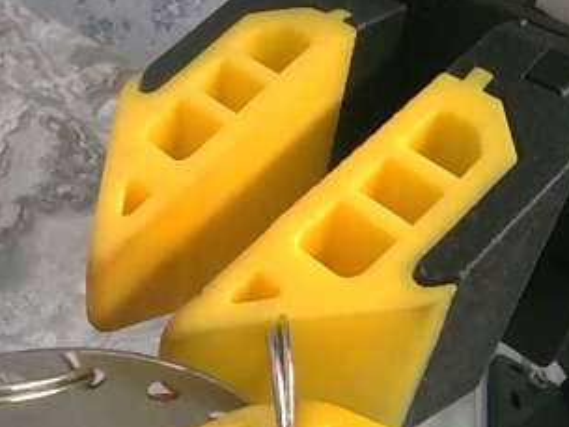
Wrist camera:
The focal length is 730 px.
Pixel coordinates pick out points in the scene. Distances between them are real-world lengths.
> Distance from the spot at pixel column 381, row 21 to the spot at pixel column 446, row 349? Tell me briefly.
Looks like 0.06 m.
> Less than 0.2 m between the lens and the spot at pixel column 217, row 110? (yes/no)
yes
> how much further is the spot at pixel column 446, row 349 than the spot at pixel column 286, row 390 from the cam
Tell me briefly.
Roughly 0.02 m.
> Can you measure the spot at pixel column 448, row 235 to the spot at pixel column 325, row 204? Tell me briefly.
Roughly 0.02 m.
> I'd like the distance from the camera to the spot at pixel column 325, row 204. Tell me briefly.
Roughly 0.11 m.
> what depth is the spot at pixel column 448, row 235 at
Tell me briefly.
Somewhere near 0.10 m.
